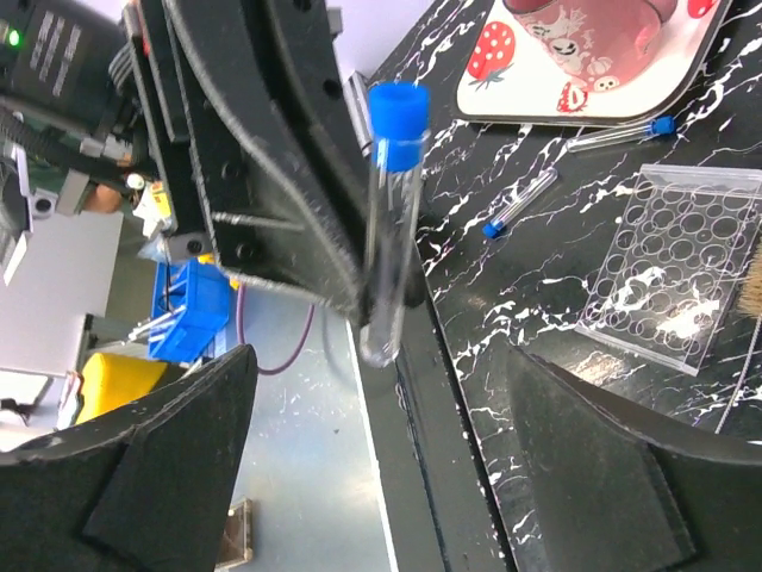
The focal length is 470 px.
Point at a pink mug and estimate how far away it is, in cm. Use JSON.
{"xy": [601, 41], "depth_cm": 35.6}
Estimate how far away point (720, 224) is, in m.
0.32
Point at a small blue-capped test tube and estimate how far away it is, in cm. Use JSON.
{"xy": [662, 125], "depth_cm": 36.0}
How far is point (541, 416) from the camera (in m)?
0.11
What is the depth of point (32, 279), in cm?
208.4
